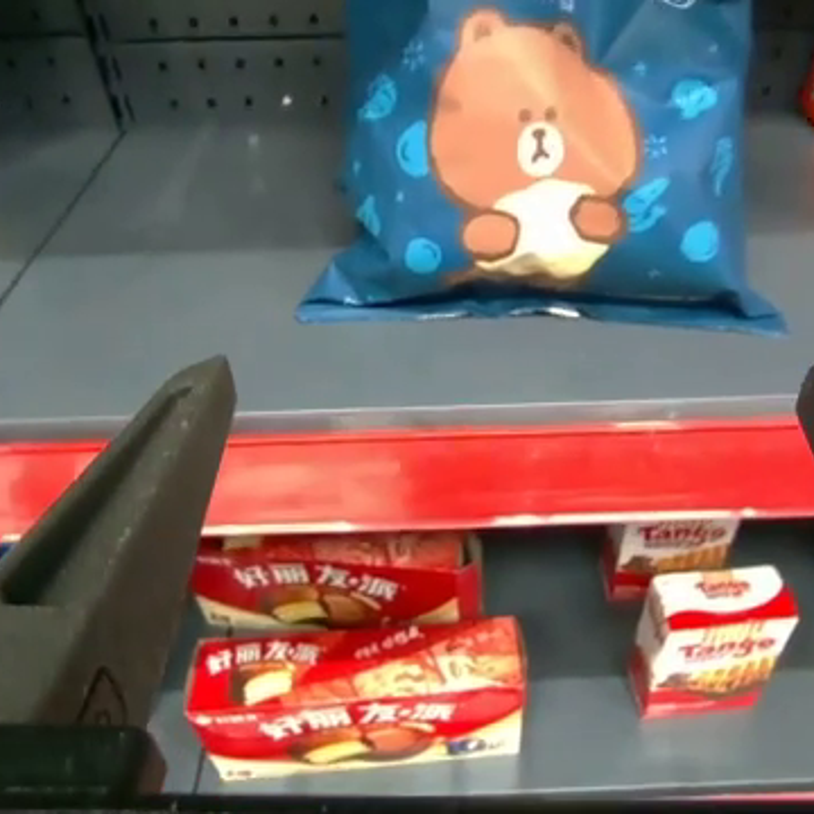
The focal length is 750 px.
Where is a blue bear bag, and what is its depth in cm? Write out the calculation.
Location: (546, 168)
Endpoints: (346, 156), (741, 165)
Size in pixels = √((741 − 346)² + (165 − 156)²) = 395 px
Actual size ≈ 15.8 cm
Distance = focal length × actual size / size in pixels = 750 × 15.8 / 395 = 30.0 cm
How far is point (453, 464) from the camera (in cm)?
27.8
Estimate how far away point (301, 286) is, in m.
0.345
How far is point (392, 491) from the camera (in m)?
0.282
